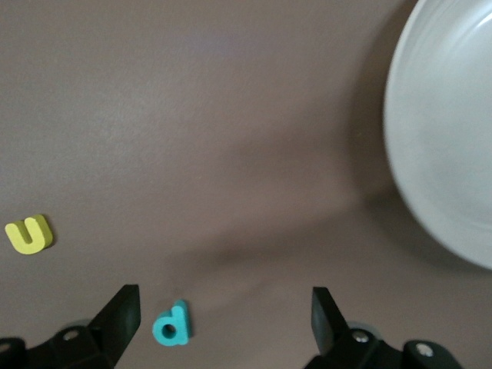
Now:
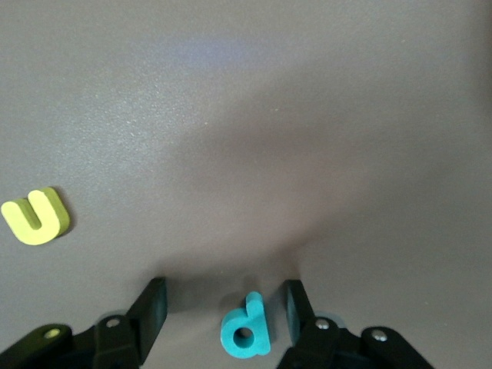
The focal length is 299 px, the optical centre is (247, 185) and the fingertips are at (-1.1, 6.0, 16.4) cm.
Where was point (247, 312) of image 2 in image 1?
[172, 313]
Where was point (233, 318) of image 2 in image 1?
[162, 317]
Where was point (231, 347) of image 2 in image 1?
[159, 337]
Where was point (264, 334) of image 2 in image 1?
[183, 329]
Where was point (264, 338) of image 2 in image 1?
[184, 332]
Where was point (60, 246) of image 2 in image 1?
[45, 256]
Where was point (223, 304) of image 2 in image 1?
[157, 307]
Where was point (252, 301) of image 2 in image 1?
[176, 306]
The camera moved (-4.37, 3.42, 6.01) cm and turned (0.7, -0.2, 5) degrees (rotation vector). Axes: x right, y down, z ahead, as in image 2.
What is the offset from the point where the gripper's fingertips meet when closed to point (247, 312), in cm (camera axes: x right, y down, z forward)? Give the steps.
In image 1: (172, 313)
Lens distortion: small
Corrected for the turn = (172, 313) rotated by (-0.7, 0.2, -5) degrees = (184, 323)
Parallax in x = 184 - 247 = -63 px
Pixels from centre = 184 - 247 = -63 px
Depth = (focal length · move right - pixels from centre · move ahead) / parallax = (299 · (-4.37) - (-63) · 6.01) / (-63) = (-1306.63 - (-378.63)) / (-63) = -928 / (-63) = 14.7 cm
Right of the camera = (x - centre x) · depth / focal length = (247 - 247) · 14.7 / 299 = 0.0 cm
Down from the camera = (y - centre y) · depth / focal length = (312 - 185) · 14.7 / 299 = 6.2 cm
From the fingertips = (right, down, depth) - fingertips = (0.0, 6.2, 14.7) - (-1.1, 6.0, 16.4) = (1.1, 0.2, -1.7) cm
Between the fingers? yes
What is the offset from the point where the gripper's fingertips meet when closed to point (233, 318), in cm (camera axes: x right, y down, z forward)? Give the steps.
In image 1: (162, 317)
Lens distortion: small
Corrected for the turn = (162, 317) rotated by (-0.7, 0.2, -5) degrees = (175, 328)
Parallax in x = 175 - 233 = -58 px
Pixels from centre = 175 - 247 = -72 px
Depth = (focal length · move right - pixels from centre · move ahead) / parallax = (299 · (-4.37) - (-72) · 6.01) / (-58) = (-1306.63 - (-432.72)) / (-58) = -873.91 / (-58) = 15.1 cm
Right of the camera = (x - centre x) · depth / focal length = (233 - 247) · 15.1 / 299 = -0.7 cm
Down from the camera = (y - centre y) · depth / focal length = (318 - 185) · 15.1 / 299 = 6.7 cm
From the fingertips = (right, down, depth) - fingertips = (-0.7, 6.7, 15.1) - (-1.1, 6.0, 16.4) = (0.4, 0.7, -1.3) cm
Between the fingers? yes
